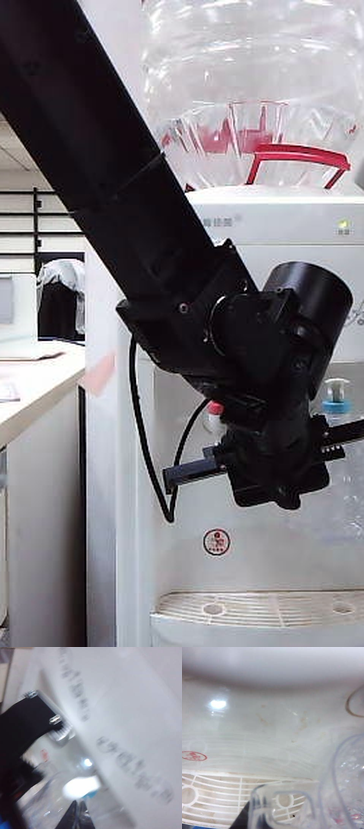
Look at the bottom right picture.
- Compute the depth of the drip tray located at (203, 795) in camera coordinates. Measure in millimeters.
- 203 mm
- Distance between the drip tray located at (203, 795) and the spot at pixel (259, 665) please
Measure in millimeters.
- 178 mm
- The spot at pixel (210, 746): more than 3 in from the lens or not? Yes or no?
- yes
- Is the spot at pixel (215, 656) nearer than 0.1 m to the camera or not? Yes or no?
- yes
